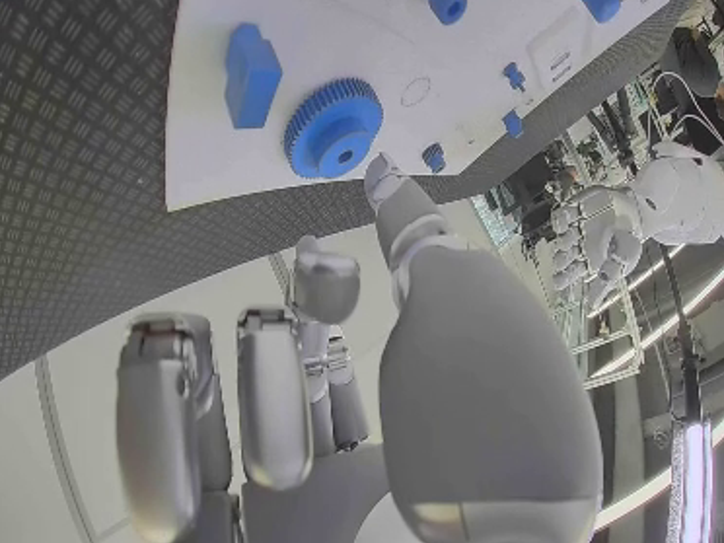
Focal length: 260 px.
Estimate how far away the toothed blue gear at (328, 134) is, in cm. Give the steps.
Actual size: about 5.7 cm
Edge pixels: (294, 169), (373, 90)
Apparent size = sqrt((373 - 294)^2 + (169 - 90)^2) = 112 px
Depth = focal length * actual size / apparent size = 260 * 5.7 / 112 = 13.2 cm
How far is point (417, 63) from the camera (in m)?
0.134
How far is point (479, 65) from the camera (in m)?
0.161
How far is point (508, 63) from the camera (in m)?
0.172
